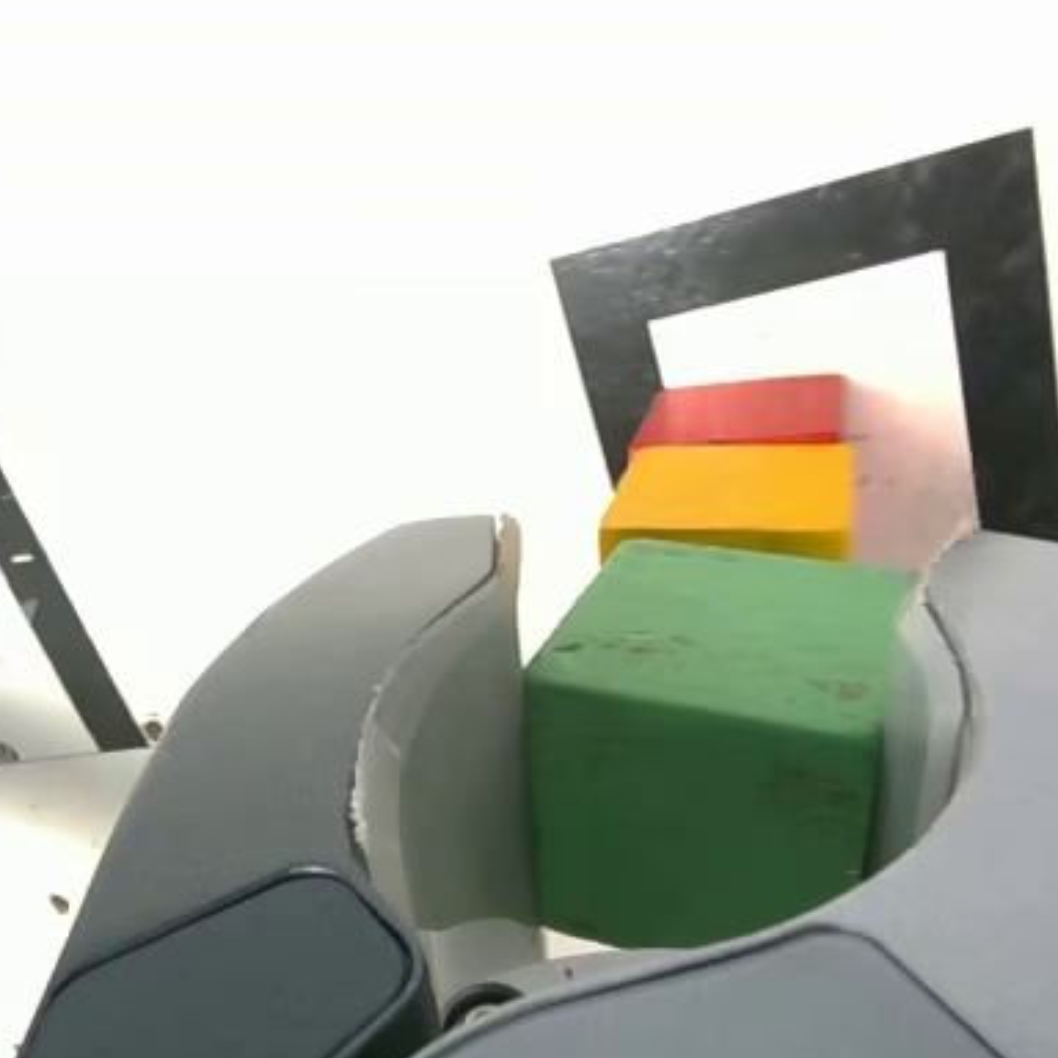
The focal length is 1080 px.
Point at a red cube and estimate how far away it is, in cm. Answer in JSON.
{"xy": [797, 409], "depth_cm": 21.4}
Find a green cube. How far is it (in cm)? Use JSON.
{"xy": [706, 695], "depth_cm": 11.2}
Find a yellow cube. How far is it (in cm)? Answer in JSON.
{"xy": [748, 497], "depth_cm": 18.0}
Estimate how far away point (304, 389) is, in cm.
26.5
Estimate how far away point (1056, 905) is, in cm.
6.2
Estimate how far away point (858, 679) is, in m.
0.113
